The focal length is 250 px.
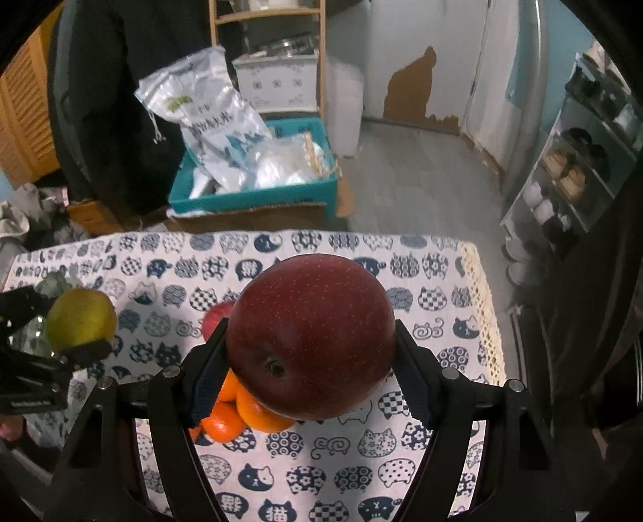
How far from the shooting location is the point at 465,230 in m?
0.867

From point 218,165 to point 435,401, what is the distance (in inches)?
21.93

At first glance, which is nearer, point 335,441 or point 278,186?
point 335,441

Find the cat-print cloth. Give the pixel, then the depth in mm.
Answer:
(422, 289), 310 mm

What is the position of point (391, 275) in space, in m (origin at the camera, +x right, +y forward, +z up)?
(0.107, 0.318, -0.020)

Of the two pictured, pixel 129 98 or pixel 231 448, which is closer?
pixel 231 448

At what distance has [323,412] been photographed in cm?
7.6

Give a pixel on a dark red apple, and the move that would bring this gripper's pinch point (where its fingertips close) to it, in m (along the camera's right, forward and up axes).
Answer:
(312, 335), offset (-0.001, -0.059, 0.014)

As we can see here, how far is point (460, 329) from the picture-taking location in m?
0.268

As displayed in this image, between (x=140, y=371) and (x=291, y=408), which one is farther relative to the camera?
(x=140, y=371)

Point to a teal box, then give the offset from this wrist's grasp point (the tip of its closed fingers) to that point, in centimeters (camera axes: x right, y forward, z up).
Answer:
[257,193], offset (-10.2, 32.6, 16.3)

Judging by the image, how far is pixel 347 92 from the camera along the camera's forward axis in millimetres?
837

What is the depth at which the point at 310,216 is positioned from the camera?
1.724ft

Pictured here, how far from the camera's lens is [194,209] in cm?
46.5

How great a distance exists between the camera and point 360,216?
2.957ft

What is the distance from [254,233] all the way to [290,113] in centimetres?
45.3

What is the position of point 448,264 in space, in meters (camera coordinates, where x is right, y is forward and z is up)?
(0.195, 0.313, -0.007)

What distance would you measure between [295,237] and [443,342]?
24.2cm

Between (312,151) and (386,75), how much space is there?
3.935 ft

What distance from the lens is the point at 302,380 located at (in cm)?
7.3
